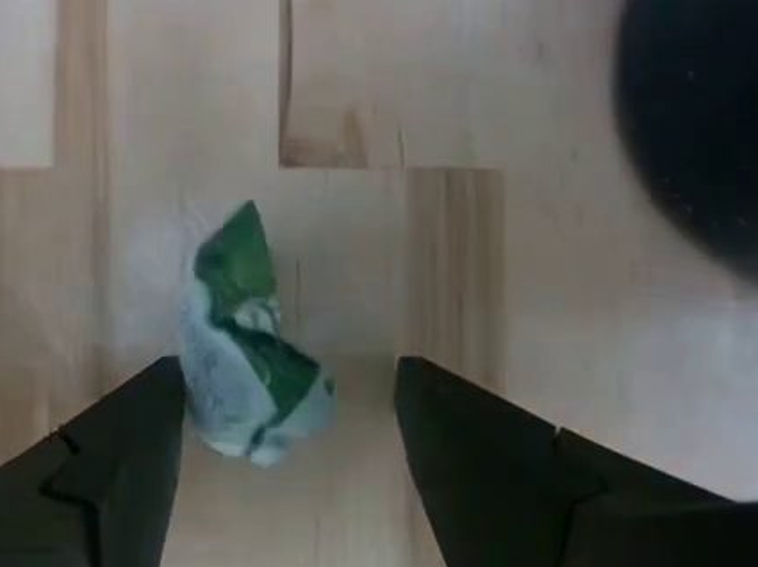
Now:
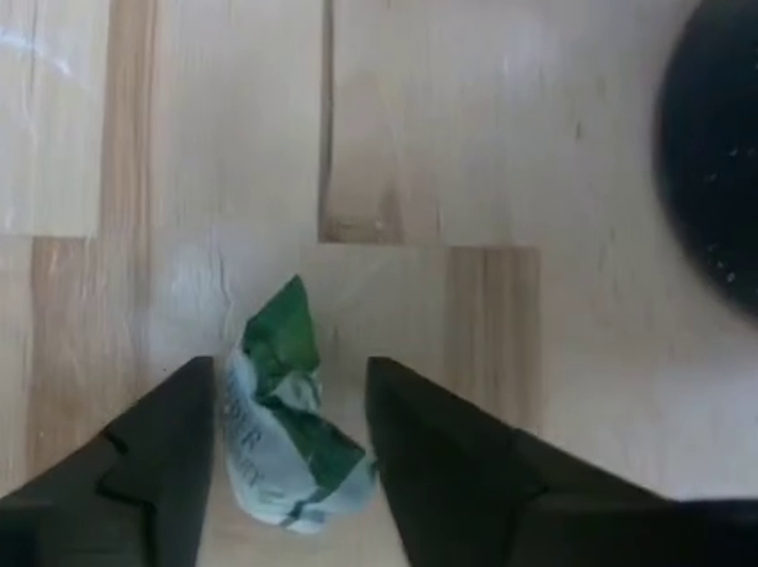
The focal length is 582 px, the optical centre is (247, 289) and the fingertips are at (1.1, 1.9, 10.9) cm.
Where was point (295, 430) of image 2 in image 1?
[251, 352]
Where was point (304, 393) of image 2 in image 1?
[261, 318]
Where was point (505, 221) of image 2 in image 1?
[468, 144]
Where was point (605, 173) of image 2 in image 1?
[566, 96]
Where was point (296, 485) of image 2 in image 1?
[255, 409]
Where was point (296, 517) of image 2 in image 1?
[257, 445]
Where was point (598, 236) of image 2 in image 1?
[560, 157]
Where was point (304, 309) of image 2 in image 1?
[259, 234]
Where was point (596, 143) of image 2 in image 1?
[556, 68]
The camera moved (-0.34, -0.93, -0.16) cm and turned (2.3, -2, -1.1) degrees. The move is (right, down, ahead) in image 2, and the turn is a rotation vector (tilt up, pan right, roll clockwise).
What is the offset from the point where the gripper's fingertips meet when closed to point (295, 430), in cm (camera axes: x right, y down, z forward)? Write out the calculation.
Match in image 1: (251, 352)
Lens distortion: small
Corrected for the turn = (251, 352) rotated by (-2.3, 2, 1.1) degrees = (270, 376)
Parallax in y = 376 - 430 = -54 px
Pixels from centre = 376 - 289 = 87 px
Depth = (focal length × move down - pixels from centre × move ahead) / parallax = (582 × (-0.93) - 87 × (-0.16)) / (-54) = (-541.26 - (-13.92)) / (-54) = -527.34 / (-54) = 9.8 cm
Right of the camera = (x - centre x) × depth / focal length = (295 - 247) × 9.8 / 582 = 0.8 cm
Down from the camera = (y - centre y) × depth / focal length = (430 - 289) × 9.8 / 582 = 2.4 cm
Offset = (right, down, depth) - fingertips = (0.8, 2.4, 9.8) - (1.1, 1.9, 10.9) = (-0.3, 0.5, -1.1) cm
Would closing now pinch that exact spot? yes
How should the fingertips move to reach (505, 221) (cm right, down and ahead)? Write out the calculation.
Match in image 1: (468, 144)
Lens distortion: small
Corrected for the turn = (468, 144) rotated by (-2.3, 2, 1.1) degrees = (492, 171)
Parallax in y = 171 - 221 = -50 px
Pixels from centre = 171 - 289 = -118 px
Depth = (focal length × move down - pixels from centre × move ahead) / parallax = (582 × (-0.93) - (-118) × (-0.16)) / (-50) = (-541.26 - 18.88) / (-50) = -560.14 / (-50) = 11.2 cm
Right of the camera = (x - centre x) × depth / focal length = (505 - 247) × 11.2 / 582 = 5.0 cm
Down from the camera = (y - centre y) × depth / focal length = (221 - 289) × 11.2 / 582 = -1.3 cm
Offset = (right, down, depth) - fingertips = (5.0, -1.3, 11.2) - (1.1, 1.9, 10.9) = (3.9, -3.2, 0.3) cm
Would closing now pinch that exact spot? no
